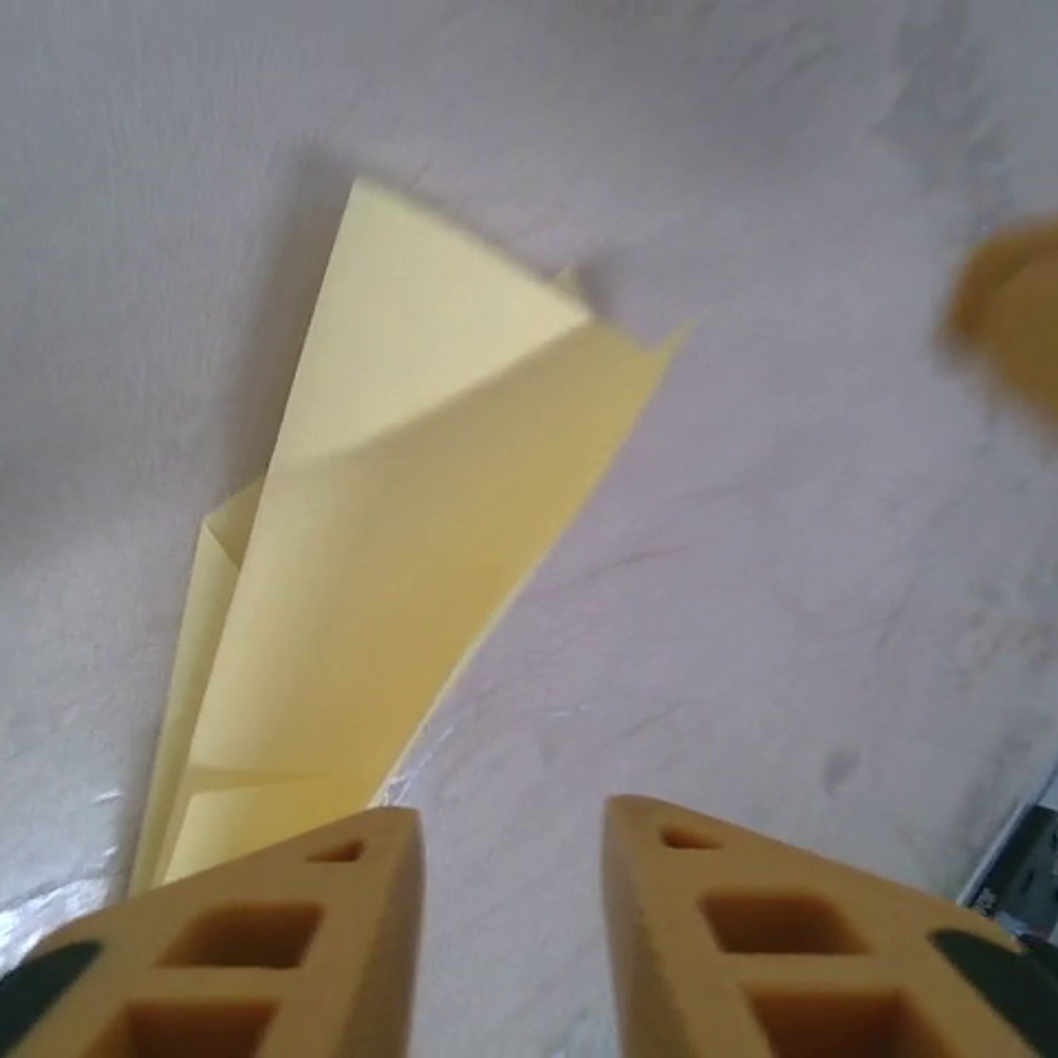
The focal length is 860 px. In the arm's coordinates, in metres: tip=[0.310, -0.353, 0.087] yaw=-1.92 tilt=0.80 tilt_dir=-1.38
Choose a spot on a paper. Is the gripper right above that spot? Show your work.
Paper: at (466, 402)
Where the gripper would land: (225, 697)
Gap right in the image ≈ 0.052 m
Gap up in the image ≈ 0.053 m
Image right, in the arm's axes = (cos(yaw), sin(yaw)) = (cos(-1.92), sin(-1.92)) = (-0.342, -0.940)
Image up, in the arm's axes = (-sin(yaw), cos(yaw)) = (0.940, -0.342)
Move = gap right × image right + gap up × image up = 0.052 × (-0.342, -0.940) + 0.053 × (0.940, -0.342) = (0.032, -0.067) m
Goal = tip + move = (0.310, -0.353) + (0.032, -0.067) = (0.342, -0.420) m
Distance to move = √(0.032² + (-0.067)²) = 0.074 m
Lined up (within 0.02 m)? 0.074 ≥ 0.02, so no
